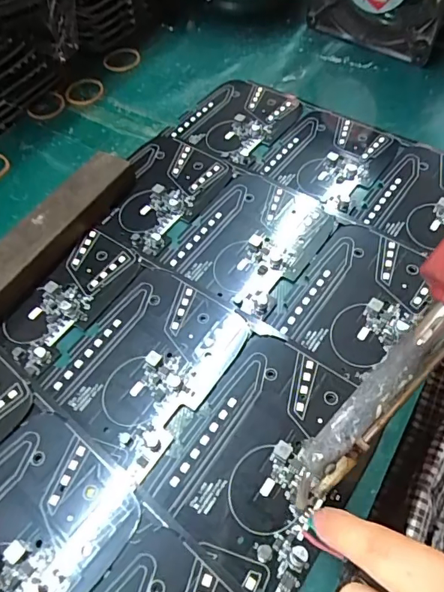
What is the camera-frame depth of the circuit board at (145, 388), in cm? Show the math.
Opposite edges: (220, 297), (90, 434)
True size parallel to the image plane ≈ 10.1 cm
Size in pixels = √((220 - 90)² + (434 - 297)²) = 189 px
Focal length ≈ 450 px
Distance = focal length · true size / size in pixels = 450 · 10.1 / 189 = 24.0 cm
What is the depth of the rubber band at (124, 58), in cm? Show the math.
Opposite edges: (103, 65), (140, 55)
True size parallel to the image plane ≈ 3.4 cm
Size in pixels = √((140 - 103)² + (65 - 55)²) = 38 px
Distance = focal length · true size / size in pixels = 450 · 3.4 / 38 = 40.3 cm
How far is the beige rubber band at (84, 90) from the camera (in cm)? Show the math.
Opposite edges: (65, 92), (104, 92)
True size parallel to the image plane ≈ 3.2 cm
Size in pixels = 104 - 65 = 39 px
Distance = focal length · true size / size in pixels = 450 · 3.2 / 39 = 36.9 cm
